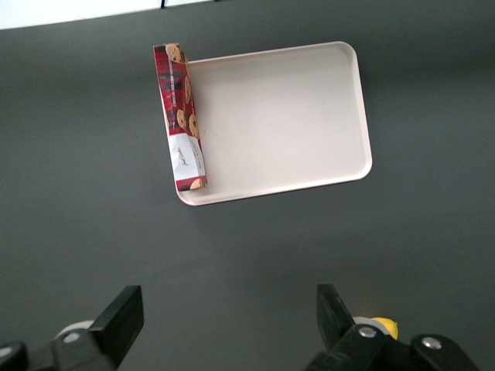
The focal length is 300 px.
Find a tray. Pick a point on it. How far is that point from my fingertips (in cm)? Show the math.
Where the fingertips would meet: at (227, 285), depth ~ 16.3 cm
Tray: at (287, 115), depth ~ 55.0 cm
Ahead = object depth - fingertip depth = 55.0 - 16.3 = 38.7 cm
Right of the fingertips ~ 8.1 cm
Down from the fingertips ~ -18.8 cm
Straight-line distance = sqrt(ahead**2 + right**2 + down**2) = sqrt(38.7**2 + 8.1**2 + (-18.8)**2) = 43.8 cm
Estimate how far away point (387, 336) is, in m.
0.102
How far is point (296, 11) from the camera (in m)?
0.543
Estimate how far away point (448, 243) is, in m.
0.571
